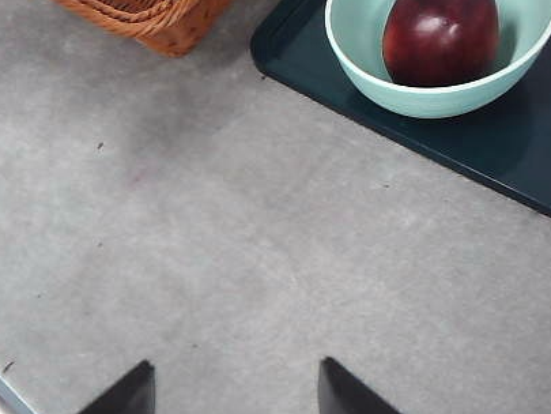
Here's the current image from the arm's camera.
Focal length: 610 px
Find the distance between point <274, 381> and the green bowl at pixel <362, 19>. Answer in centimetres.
About 22.0 cm
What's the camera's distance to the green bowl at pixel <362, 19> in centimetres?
About 38.0 cm
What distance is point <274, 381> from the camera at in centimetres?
About 32.1 cm
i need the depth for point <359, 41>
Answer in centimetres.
About 37.7 cm
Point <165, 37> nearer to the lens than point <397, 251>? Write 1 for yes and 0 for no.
0
